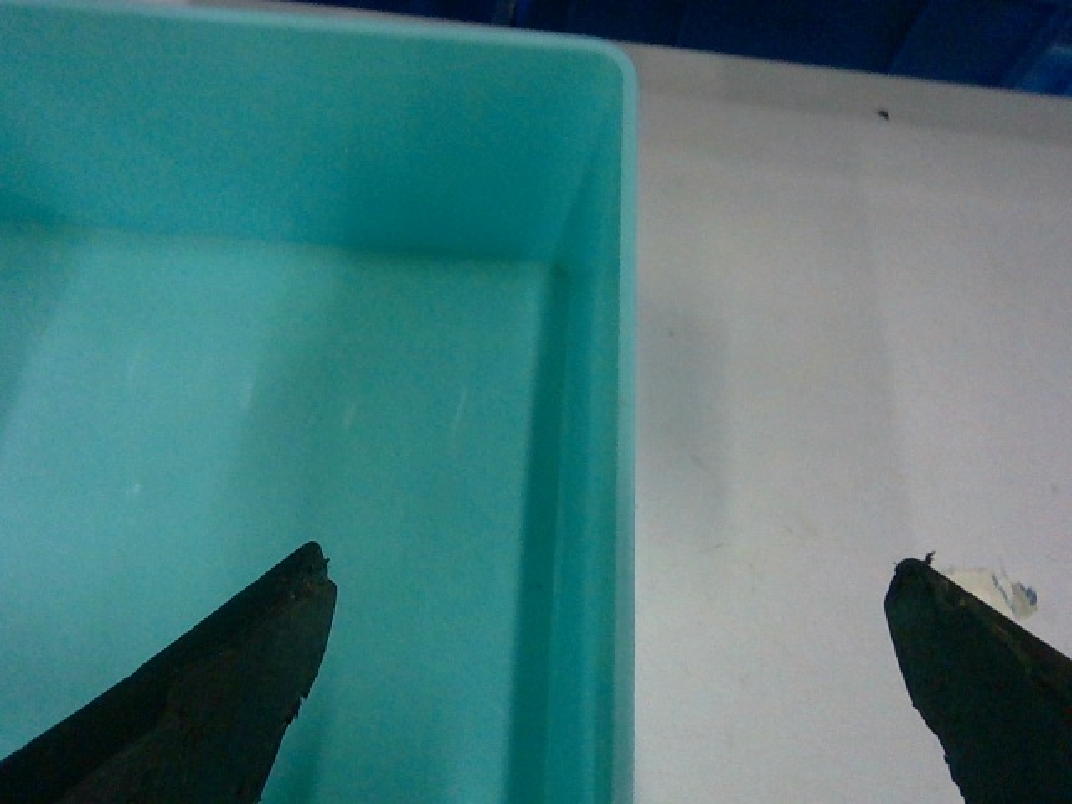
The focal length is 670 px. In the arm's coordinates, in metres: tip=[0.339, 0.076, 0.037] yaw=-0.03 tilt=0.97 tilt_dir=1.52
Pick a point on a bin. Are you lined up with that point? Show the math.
Bin: pixel (287, 386)
Where the gripper would land if it went straight down: (587, 608)
Offset right in the image: about -0.106 m
Offset up in the image: about 0.095 m
Image right, in the arm's axes = (cos(yaw), sin(yaw)) = (cos(-0.03), sin(-0.03)) = (1.000, -0.030)
Image up, in the arm's axes = (-sin(yaw), cos(yaw)) = (0.030, 1.000)
Move = offset right * image right + offset up * image up = -0.106 * (1.000, -0.030) + 0.095 * (0.030, 1.000) = (-0.103, 0.098) m
Goal = tip + move = (0.339, 0.076) + (-0.103, 0.098) = (0.236, 0.174) m
Distance to move = sqrt((-0.103)^2 + 0.098^2) = 0.142 m
Lined up (within 0.02 m)? 0.142 >= 0.02, so no
